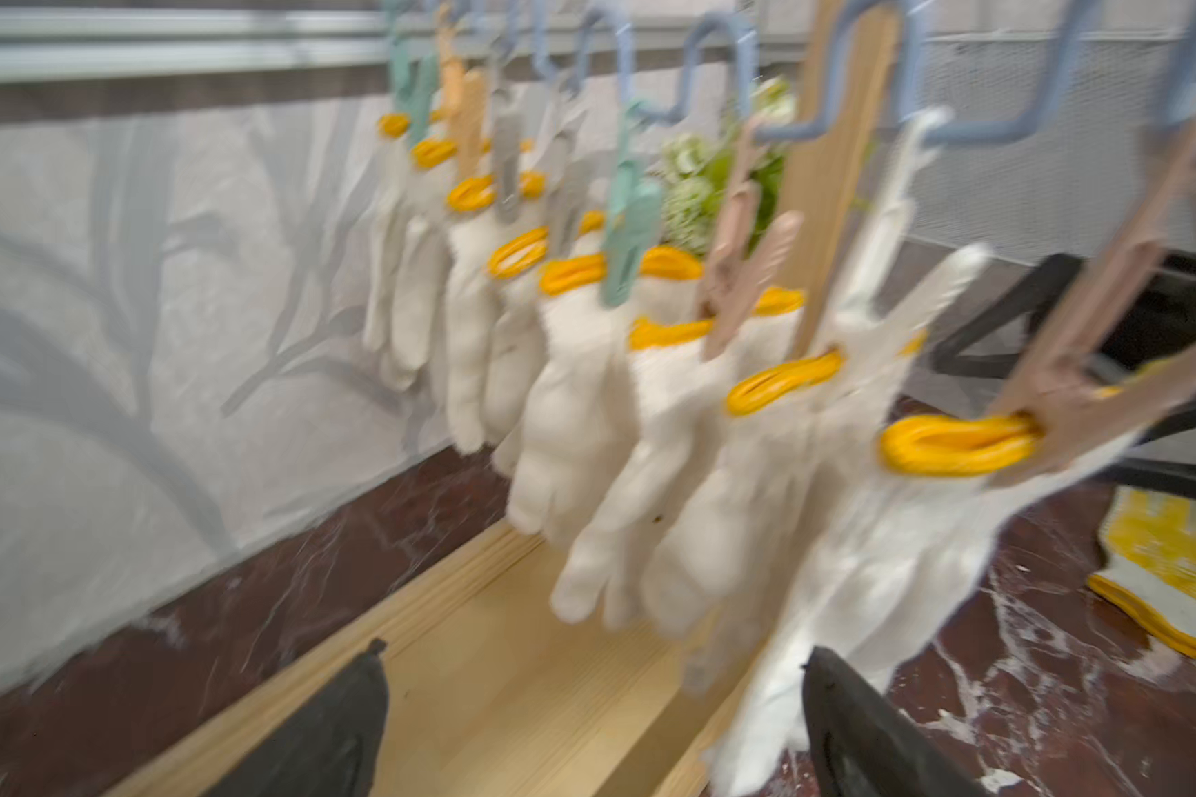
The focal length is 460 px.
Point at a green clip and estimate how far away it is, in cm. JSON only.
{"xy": [633, 216], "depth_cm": 19.0}
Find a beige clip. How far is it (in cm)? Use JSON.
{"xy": [1079, 415], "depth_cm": 11.3}
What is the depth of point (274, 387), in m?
0.45
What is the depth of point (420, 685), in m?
0.36
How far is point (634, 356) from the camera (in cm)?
17.7
